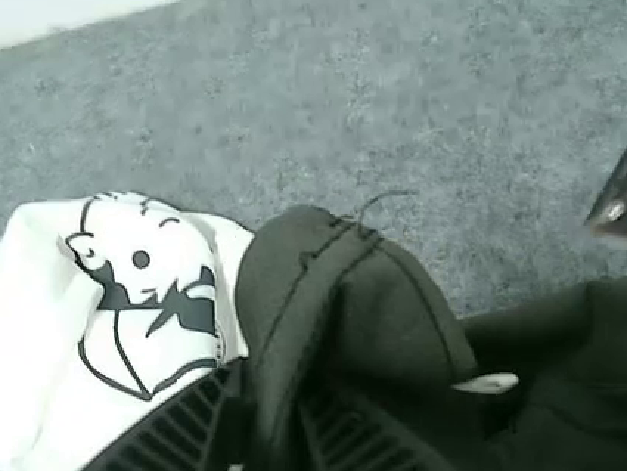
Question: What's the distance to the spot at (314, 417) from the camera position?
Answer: about 11.4 centimeters

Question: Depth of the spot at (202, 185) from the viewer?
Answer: about 38.3 centimeters

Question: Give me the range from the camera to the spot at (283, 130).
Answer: about 38.8 centimeters

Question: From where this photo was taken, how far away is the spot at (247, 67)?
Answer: about 42.5 centimeters

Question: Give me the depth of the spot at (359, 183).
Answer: about 35.4 centimeters

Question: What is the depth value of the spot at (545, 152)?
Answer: about 33.2 centimeters

